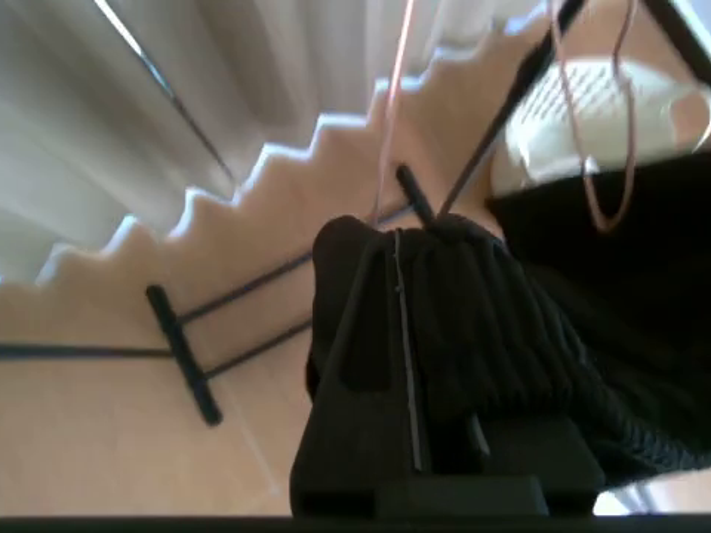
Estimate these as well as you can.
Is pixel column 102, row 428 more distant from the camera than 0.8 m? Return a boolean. True
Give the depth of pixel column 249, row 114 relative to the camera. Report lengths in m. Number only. 1.18
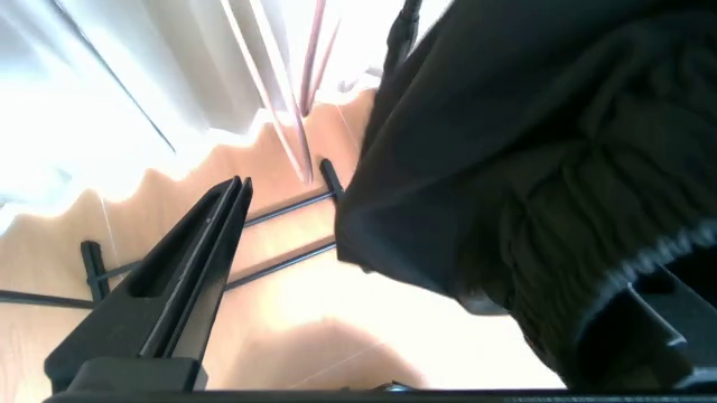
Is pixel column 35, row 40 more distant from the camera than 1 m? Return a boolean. False
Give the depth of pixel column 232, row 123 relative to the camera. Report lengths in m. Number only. 1.17
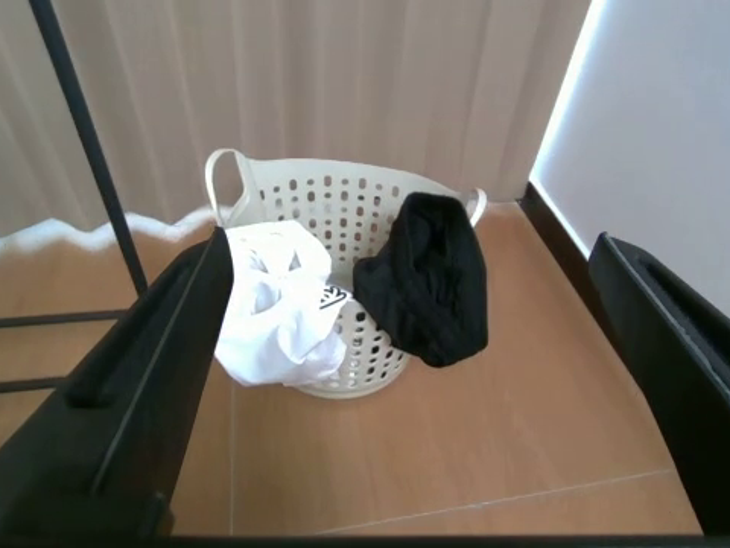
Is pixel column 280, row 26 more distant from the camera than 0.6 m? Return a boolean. True
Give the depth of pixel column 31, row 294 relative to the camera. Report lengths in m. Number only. 1.10
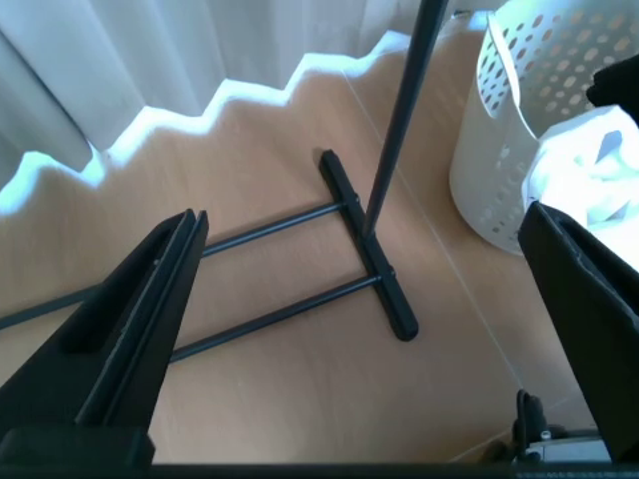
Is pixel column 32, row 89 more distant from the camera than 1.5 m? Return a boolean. False
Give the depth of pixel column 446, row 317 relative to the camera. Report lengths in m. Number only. 0.80
